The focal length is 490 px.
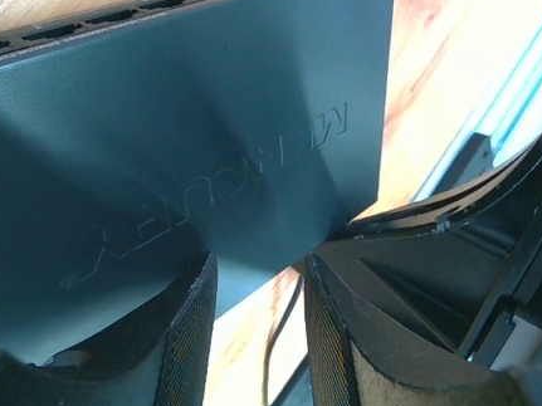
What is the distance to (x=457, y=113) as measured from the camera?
0.996ft

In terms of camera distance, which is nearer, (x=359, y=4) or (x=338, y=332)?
(x=338, y=332)

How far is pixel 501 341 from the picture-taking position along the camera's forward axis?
0.468 feet

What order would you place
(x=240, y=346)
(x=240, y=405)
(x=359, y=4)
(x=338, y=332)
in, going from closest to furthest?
(x=338, y=332) → (x=359, y=4) → (x=240, y=346) → (x=240, y=405)

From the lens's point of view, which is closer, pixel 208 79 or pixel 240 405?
pixel 208 79

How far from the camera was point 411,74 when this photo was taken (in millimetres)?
246

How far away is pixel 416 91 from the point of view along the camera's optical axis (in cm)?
25.7

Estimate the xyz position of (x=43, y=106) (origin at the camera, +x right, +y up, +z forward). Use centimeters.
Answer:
(-4.5, 1.9, 9.6)

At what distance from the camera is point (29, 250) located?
0.346ft

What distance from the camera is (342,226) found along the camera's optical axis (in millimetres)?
204

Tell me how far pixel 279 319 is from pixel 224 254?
0.101m

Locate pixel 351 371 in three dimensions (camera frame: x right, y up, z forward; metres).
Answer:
(0.012, -0.025, 0.074)

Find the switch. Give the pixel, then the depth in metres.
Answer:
[140,142], 0.116 metres

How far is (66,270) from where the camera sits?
114 millimetres

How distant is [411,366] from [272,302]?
0.554 ft

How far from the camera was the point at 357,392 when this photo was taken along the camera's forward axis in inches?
2.70

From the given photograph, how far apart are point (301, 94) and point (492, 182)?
0.211 ft

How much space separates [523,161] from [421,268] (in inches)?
2.25
